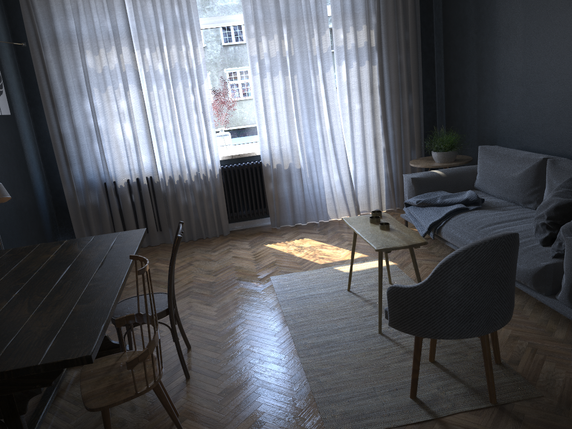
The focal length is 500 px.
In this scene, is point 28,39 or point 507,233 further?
point 28,39

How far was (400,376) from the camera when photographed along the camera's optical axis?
2.51 meters

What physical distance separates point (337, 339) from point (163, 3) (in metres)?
3.60

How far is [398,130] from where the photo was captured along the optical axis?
5.36 meters

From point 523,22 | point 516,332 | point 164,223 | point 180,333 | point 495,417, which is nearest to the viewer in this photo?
point 495,417

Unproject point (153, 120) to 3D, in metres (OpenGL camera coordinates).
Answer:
(-1.32, 1.01, -4.94)

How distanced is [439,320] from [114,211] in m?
3.91

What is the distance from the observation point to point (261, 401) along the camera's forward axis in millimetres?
2451

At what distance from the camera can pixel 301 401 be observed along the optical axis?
241cm

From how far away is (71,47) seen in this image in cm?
471

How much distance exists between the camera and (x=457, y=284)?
2039 mm

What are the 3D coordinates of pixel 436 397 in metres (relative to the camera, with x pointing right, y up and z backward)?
(0.70, -0.82, -2.32)

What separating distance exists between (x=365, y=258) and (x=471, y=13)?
2.53 m

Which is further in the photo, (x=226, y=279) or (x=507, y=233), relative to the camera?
(x=226, y=279)

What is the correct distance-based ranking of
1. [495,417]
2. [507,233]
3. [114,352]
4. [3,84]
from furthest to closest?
[3,84], [114,352], [495,417], [507,233]

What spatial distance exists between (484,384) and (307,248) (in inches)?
95.7

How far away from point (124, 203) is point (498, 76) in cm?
378

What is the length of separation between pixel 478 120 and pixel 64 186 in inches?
163

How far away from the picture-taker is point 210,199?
206 inches

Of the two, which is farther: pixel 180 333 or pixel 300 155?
pixel 300 155

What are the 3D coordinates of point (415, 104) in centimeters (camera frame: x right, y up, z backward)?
(140, 127, -533)

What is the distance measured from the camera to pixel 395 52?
16.9 ft

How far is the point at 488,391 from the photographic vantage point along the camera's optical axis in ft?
7.33
